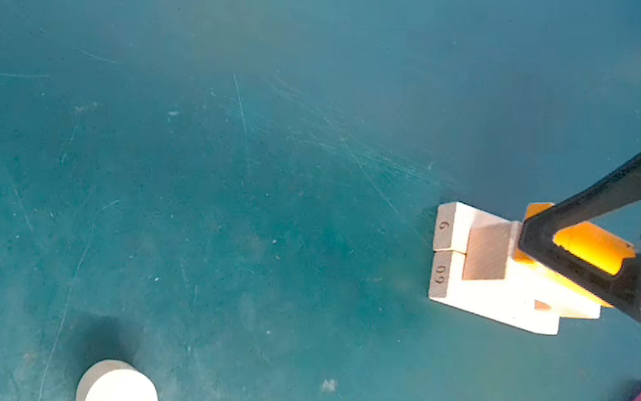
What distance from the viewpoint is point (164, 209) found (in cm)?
25.5

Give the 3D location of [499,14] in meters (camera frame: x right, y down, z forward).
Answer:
(0.101, -0.105, 0.377)

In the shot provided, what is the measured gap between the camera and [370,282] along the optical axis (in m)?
0.31

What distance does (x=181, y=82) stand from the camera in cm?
26.7

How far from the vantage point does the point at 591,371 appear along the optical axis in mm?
377

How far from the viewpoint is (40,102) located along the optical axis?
23.1 centimetres

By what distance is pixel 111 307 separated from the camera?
0.24m

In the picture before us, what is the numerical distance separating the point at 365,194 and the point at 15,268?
0.595ft

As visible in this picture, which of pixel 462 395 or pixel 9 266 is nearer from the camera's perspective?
pixel 9 266

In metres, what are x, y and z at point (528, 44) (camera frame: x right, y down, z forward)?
(0.120, -0.089, 0.386)

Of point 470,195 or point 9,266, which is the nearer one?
point 9,266

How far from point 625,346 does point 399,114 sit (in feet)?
0.64

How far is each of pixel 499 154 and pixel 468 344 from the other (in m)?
0.10

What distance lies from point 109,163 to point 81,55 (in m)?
0.05

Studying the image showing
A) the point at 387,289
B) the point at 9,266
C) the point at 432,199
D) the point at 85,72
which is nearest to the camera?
the point at 9,266

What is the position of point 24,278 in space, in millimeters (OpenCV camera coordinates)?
(-128, 32, 219)

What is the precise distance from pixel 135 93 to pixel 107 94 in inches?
0.54

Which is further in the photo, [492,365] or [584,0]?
[584,0]

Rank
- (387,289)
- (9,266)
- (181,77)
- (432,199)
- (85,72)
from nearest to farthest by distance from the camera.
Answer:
(9,266), (85,72), (181,77), (387,289), (432,199)

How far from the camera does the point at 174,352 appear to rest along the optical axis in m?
0.25

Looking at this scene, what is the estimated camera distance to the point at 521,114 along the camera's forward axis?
14.80 inches

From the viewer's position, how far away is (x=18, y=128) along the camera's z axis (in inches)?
8.84

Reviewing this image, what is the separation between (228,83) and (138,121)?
0.166ft
